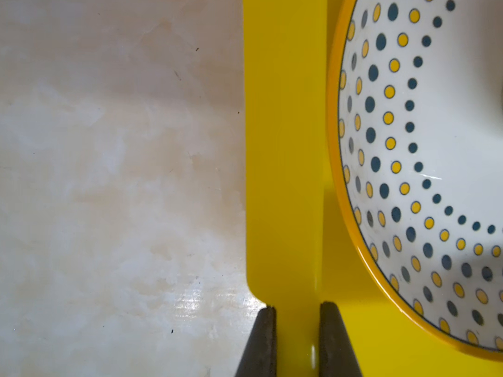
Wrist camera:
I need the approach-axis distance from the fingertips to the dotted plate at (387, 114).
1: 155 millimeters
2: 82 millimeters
2
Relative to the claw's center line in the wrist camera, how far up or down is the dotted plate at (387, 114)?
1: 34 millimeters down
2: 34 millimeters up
2
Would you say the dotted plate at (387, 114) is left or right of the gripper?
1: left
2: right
2
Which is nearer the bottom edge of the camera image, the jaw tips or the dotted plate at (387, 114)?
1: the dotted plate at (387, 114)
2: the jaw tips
2
